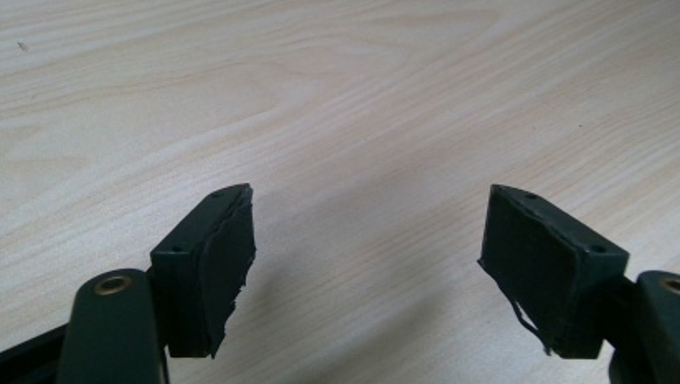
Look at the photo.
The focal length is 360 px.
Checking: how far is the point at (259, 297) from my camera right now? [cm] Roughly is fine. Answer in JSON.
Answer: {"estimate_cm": 11}
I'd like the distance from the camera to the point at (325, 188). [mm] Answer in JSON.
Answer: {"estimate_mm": 134}
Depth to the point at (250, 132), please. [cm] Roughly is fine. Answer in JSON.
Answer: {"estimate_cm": 14}
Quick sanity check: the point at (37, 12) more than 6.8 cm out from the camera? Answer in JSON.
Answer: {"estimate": true}
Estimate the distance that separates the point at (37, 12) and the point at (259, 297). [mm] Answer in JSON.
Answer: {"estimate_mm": 166}
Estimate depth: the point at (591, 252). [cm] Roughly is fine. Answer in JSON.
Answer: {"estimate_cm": 7}
